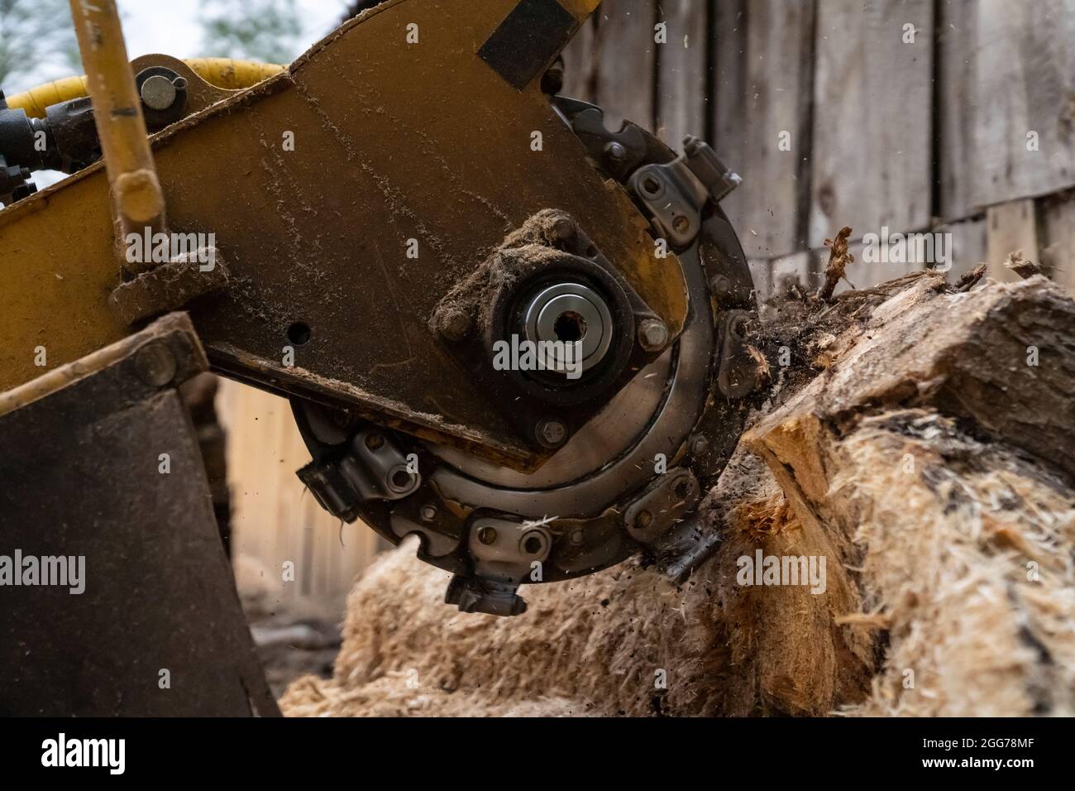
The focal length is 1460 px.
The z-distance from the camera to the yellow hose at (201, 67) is 1.6 m.
